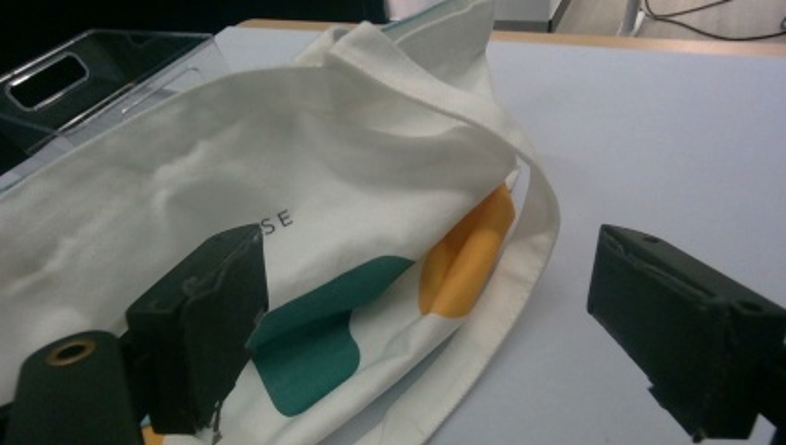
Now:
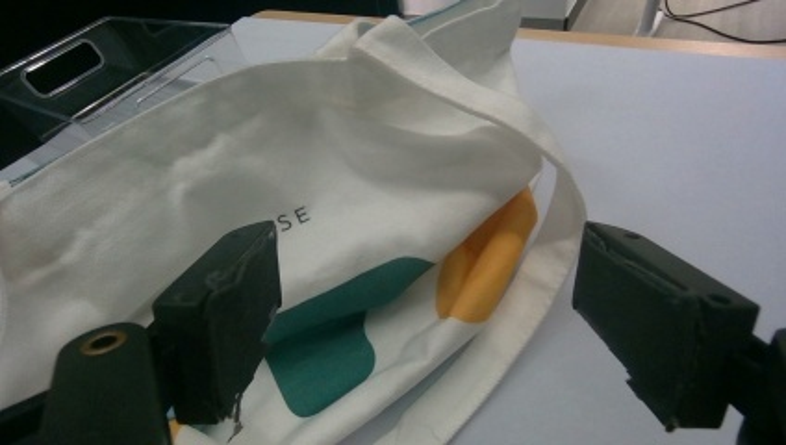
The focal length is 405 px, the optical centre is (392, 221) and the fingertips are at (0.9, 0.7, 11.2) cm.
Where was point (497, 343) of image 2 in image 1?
[478, 337]
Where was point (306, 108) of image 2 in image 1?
[285, 114]
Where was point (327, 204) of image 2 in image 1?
[309, 207]
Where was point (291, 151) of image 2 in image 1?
[272, 155]
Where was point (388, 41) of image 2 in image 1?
[361, 47]
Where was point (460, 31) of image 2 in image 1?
[434, 35]
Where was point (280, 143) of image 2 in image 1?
[262, 149]
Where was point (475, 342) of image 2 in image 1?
[456, 336]
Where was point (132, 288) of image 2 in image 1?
[117, 294]
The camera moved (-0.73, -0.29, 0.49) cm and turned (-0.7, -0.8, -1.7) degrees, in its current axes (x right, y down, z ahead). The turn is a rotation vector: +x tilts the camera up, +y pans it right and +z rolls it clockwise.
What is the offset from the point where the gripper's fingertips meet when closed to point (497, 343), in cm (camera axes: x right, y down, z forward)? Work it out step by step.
Same point in image 1: (478, 337)
Lens distortion: small
Corrected for the turn = (478, 337) rotated by (0.7, 0.8, 1.7) degrees = (480, 335)
Disparity in x = 480 - 497 = -17 px
Pixels from centre = 480 - 392 = 88 px
Depth = (focal length * move right - pixels from centre * move ahead) / disparity = (405 * (-0.73) - 88 * 0.49) / (-17) = (-295.65 - 43.12) / (-17) = -338.77 / (-17) = 19.9 cm
Right of the camera = (x - centre x) * depth / focal length = (497 - 392) * 19.9 / 405 = 5.2 cm
Down from the camera = (y - centre y) * depth / focal length = (343 - 221) * 19.9 / 405 = 6.0 cm
Offset = (right, down, depth) - fingertips = (5.2, 6.0, 19.9) - (0.9, 0.7, 11.2) = (4.3, 5.3, 8.7) cm
Between the fingers? no
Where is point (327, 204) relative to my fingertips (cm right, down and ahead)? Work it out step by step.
Same point in image 1: (309, 207)
Lens distortion: small
Corrected for the turn = (309, 207) rotated by (0.7, 0.8, 1.7) degrees = (315, 200)
Disparity in x = 315 - 327 = -12 px
Pixels from centre = 315 - 392 = -77 px
Depth = (focal length * move right - pixels from centre * move ahead) / disparity = (405 * (-0.73) - (-77) * 0.49) / (-12) = (-295.65 - (-37.73)) / (-12) = -257.92 / (-12) = 21.5 cm
Right of the camera = (x - centre x) * depth / focal length = (327 - 392) * 21.5 / 405 = -3.5 cm
Down from the camera = (y - centre y) * depth / focal length = (204 - 221) * 21.5 / 405 = -0.9 cm
Offset = (right, down, depth) - fingertips = (-3.5, -0.9, 21.5) - (0.9, 0.7, 11.2) = (-4.4, -1.6, 10.3) cm
Between the fingers? no
